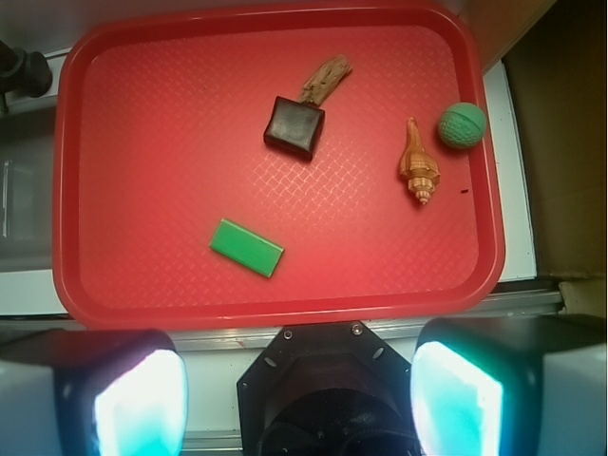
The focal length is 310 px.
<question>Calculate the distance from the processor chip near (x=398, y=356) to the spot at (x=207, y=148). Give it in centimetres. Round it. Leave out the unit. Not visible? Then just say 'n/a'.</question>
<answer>n/a</answer>
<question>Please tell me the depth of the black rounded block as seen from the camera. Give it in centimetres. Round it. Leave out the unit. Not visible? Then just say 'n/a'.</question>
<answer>28</answer>
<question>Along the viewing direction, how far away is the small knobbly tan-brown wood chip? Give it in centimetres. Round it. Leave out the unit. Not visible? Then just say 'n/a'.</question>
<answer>29</answer>
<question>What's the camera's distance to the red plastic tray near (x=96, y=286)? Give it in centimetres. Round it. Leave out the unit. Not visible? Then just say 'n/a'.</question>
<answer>29</answer>
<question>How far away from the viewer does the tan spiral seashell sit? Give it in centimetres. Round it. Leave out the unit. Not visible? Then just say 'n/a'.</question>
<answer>27</answer>
